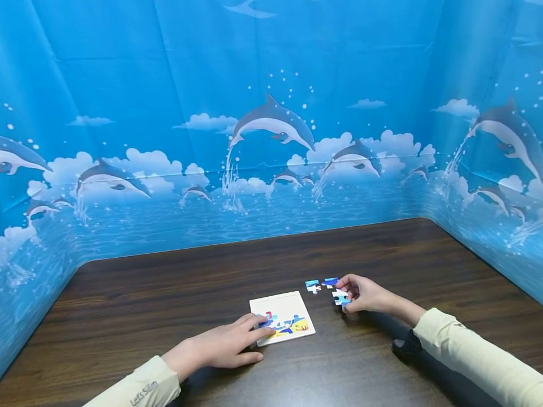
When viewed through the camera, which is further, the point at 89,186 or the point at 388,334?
the point at 89,186

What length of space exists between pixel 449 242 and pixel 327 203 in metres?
0.338

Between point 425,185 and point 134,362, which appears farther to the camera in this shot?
point 425,185

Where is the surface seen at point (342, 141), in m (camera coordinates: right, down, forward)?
(0.170, -0.166, 0.640)

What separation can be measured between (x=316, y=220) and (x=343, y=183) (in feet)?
0.462

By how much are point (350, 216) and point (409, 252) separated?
180 mm

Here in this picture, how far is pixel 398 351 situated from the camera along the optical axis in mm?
435

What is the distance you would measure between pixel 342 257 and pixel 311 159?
0.283 m

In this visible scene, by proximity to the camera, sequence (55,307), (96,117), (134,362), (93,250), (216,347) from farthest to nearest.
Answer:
(93,250) > (55,307) > (96,117) > (134,362) > (216,347)

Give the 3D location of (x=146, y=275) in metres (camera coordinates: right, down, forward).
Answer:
(-0.312, 0.201, 0.666)

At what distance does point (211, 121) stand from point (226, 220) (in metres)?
0.291

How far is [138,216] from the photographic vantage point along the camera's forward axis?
26.88 inches

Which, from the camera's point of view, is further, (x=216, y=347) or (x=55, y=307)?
(x=55, y=307)

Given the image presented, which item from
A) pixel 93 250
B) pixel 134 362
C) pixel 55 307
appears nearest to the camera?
pixel 134 362

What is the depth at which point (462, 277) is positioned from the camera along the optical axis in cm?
59.6

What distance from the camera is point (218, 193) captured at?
2.209ft

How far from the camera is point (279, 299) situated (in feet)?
1.860

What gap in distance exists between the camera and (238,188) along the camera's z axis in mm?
675

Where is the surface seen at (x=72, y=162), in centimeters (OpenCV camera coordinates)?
(-43.8, -10.2, 58.8)

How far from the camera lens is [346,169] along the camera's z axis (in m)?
0.681

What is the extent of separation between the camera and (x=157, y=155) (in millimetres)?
602

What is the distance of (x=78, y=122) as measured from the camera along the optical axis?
0.544 m

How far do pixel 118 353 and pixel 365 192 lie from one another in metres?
0.678
